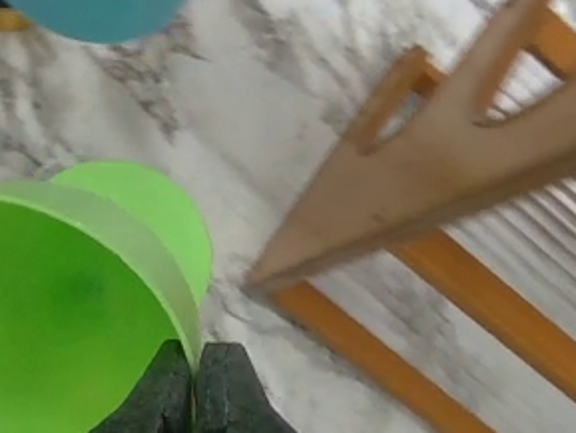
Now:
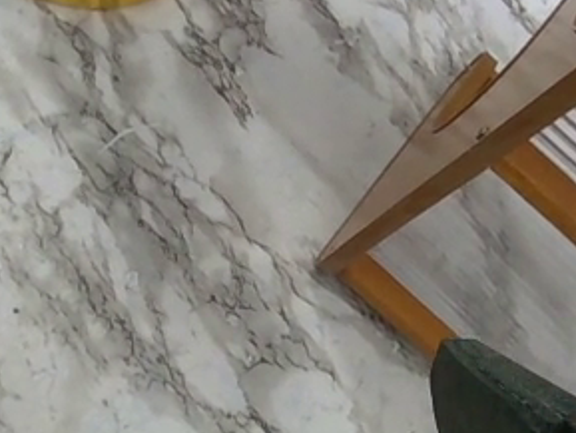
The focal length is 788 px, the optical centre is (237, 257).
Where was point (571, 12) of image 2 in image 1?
[475, 73]
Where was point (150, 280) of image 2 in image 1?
hidden
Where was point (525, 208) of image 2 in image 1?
hidden
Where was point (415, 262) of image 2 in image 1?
[346, 267]
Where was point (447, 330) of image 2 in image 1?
[373, 341]
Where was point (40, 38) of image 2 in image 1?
out of view
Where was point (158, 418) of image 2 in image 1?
out of view
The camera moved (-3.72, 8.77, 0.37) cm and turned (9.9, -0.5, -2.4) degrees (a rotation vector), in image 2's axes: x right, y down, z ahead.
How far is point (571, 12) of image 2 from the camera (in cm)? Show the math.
In image 1: (475, 73)
Lens distortion: small
Corrected for the turn = (475, 73) rotated by (-9.9, 0.5, 2.4) degrees = (481, 222)
Shift in y = 222 - 12 = 210 px
Pixels from centre = 222 - 257 = -35 px
Depth = (focal length · move down - pixels from centre · move ahead) / shift = (788 · 8.77 - (-35) · 0.37) / 210 = (6910.76 - (-12.95)) / 210 = 6923.71 / 210 = 33.0 cm
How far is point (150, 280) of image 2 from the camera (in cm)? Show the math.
In image 1: hidden, so can't triangulate
Estimated depth ≈ 40.7 cm
